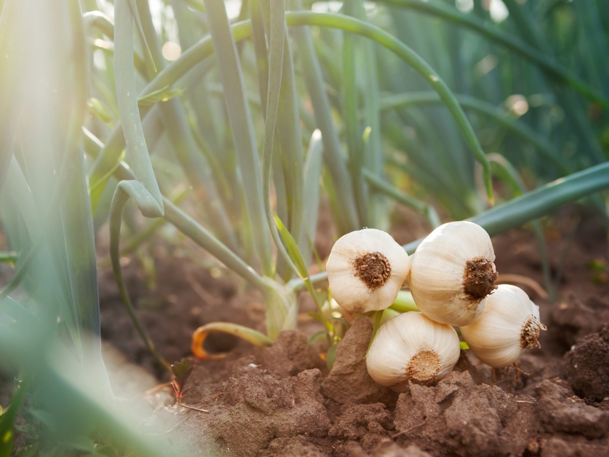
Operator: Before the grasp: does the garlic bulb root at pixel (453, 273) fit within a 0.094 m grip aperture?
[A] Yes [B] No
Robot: [A] Yes
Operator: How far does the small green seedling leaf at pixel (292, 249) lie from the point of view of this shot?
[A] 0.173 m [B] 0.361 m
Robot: [B] 0.361 m
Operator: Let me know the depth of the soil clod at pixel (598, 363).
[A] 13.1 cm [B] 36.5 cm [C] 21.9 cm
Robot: [B] 36.5 cm
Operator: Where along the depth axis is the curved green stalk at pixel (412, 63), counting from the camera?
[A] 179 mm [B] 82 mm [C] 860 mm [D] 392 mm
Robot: [D] 392 mm
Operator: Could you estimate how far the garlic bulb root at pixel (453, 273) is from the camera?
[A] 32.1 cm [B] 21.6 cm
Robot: [A] 32.1 cm
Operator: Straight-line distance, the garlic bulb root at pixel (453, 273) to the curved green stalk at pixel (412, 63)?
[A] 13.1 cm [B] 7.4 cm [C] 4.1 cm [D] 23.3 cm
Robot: [A] 13.1 cm
